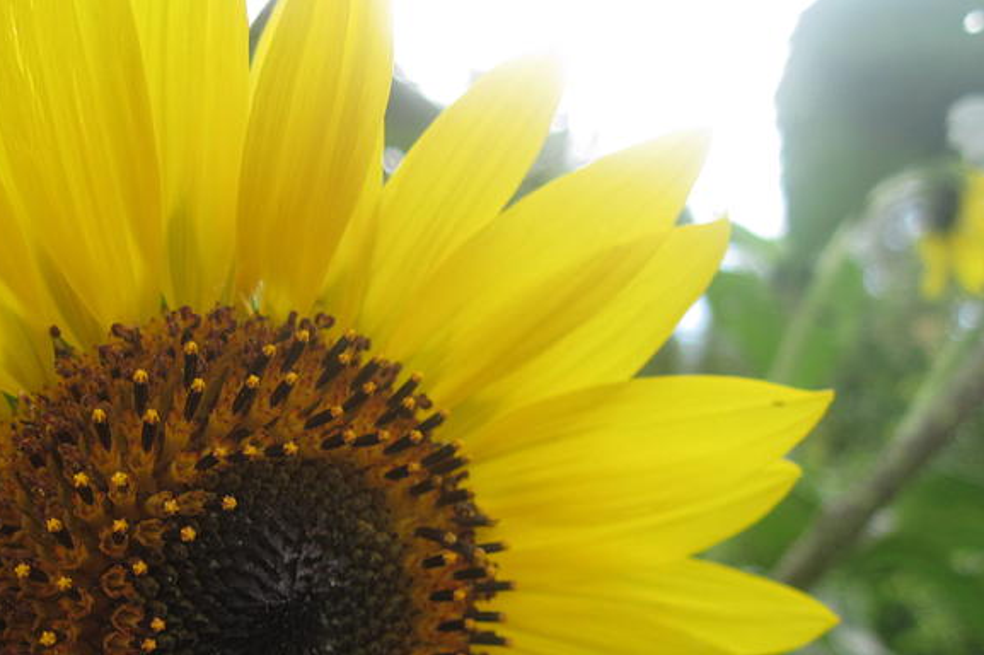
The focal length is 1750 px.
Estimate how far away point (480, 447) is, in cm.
50.3
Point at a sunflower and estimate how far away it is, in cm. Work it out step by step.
Pixel: (962, 234)
Edge pixels: (940, 297), (978, 171)
Span in pixels = sqrt((978 - 940)^2 + (297 - 171)^2) = 132 px
Physical span ≈ 11.2 cm
Depth = focal length * physical span / span in pixels = 1750 * 11.2 / 132 = 148.5 cm
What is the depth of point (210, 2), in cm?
44.3
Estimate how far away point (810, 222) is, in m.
0.732
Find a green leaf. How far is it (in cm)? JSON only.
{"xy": [892, 86], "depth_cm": 71.1}
